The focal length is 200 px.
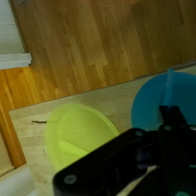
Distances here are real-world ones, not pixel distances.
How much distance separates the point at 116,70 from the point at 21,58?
917mm

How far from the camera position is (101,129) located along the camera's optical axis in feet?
1.146

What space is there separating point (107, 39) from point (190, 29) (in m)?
0.558

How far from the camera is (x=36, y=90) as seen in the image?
6.624 ft

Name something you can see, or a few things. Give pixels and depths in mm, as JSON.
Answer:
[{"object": "utensil", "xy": [169, 87], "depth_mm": 178}]

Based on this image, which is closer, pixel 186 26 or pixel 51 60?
pixel 186 26

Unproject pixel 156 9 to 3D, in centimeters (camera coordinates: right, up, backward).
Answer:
(33.0, 50.2, -113.1)

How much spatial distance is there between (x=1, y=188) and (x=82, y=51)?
1.149m

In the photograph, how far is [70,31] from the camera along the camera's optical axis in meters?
1.598

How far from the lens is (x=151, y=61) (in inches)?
47.89

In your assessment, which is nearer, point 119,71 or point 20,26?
point 119,71

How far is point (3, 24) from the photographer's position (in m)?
1.937

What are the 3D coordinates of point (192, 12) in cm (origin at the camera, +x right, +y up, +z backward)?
(48.7, 44.6, -100.8)

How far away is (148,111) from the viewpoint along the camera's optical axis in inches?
9.52

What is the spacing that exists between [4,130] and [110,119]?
2488 mm

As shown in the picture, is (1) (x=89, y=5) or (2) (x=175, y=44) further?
(1) (x=89, y=5)

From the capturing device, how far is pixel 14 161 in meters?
2.559

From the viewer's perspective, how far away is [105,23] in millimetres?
1378
